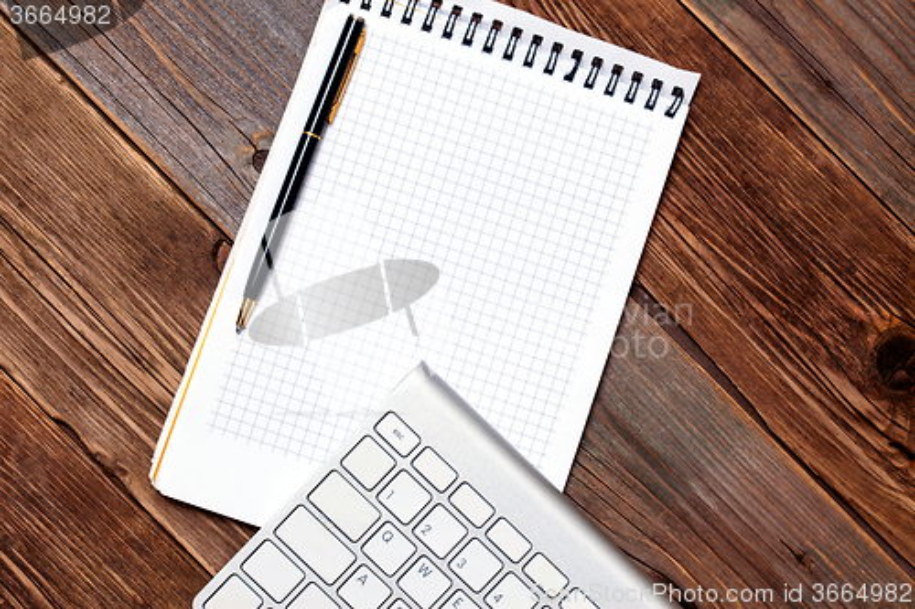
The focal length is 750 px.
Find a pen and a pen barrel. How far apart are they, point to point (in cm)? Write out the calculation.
Pen: pixel (304, 158), depth ≈ 29.6 cm
Pen barrel: pixel (280, 218), depth ≈ 29.8 cm
Gap across the image ≈ 2.6 cm
Depth gap = 29.8 − 29.6 = 0.2 cm
Straight-line distance = √(gap across the image² + depth gap²) = √(2.6² + 0.2²) = 2.6 cm
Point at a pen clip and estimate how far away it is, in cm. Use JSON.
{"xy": [348, 75], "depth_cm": 30.2}
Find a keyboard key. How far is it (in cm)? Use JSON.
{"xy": [315, 545], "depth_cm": 25.9}
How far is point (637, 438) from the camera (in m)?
0.31
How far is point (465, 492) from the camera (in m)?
0.26
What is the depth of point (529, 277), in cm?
30.1
